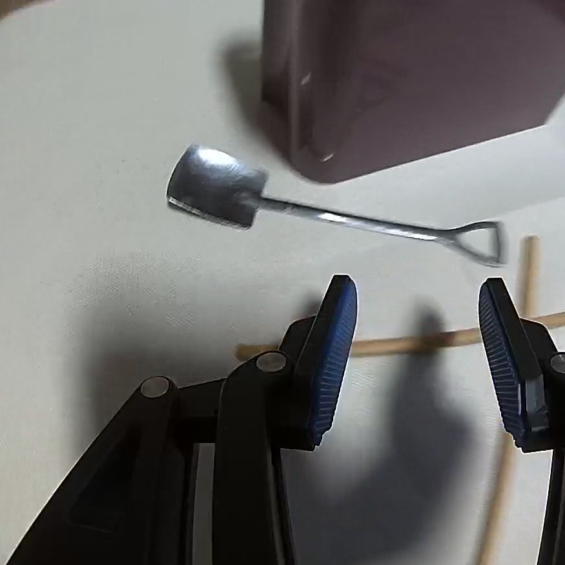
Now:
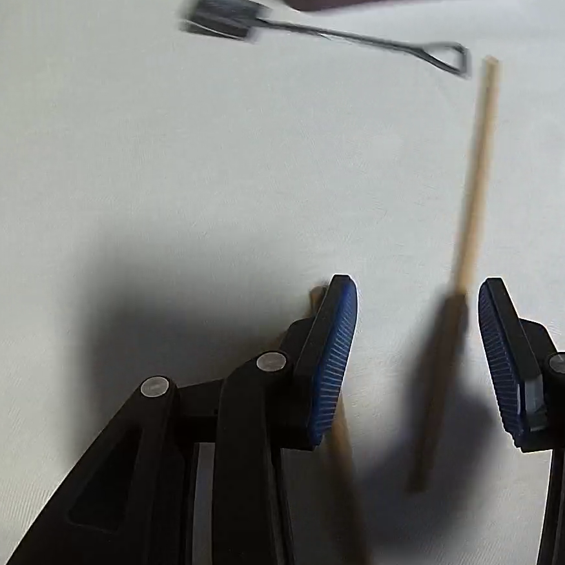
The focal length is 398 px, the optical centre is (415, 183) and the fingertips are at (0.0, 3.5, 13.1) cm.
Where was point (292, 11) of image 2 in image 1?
[298, 181]
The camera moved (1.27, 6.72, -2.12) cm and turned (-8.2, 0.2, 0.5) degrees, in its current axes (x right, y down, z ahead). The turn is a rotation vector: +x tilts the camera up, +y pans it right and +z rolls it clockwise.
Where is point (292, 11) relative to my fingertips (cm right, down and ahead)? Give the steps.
In image 1: (298, 181)
Lens distortion: too large to triangulate
Estimated depth ≈ 19.4 cm
Right of the camera ≈ -6.7 cm
Down from the camera ≈ -9.3 cm
Offset = (right, down, depth) - fingertips = (-6.7, -9.3, 19.4) - (0.0, 3.5, 13.1) = (-6.7, -12.8, 6.3) cm
Would the fingertips close on that exact spot? no
